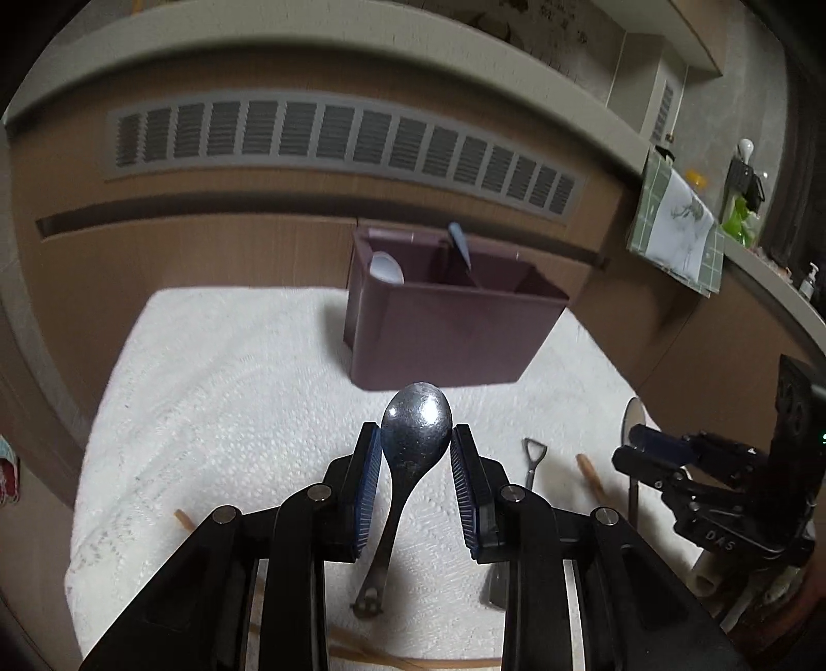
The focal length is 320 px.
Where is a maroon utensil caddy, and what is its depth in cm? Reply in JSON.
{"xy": [444, 331], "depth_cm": 23.3}
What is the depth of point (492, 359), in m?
0.274
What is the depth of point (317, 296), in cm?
33.7
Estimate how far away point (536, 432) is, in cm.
26.8
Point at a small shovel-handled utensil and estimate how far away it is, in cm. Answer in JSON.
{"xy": [535, 454], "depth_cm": 24.8}
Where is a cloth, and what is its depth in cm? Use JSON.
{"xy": [233, 387], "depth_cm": 21.8}
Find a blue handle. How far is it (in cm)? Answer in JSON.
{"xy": [460, 243], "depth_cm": 26.4}
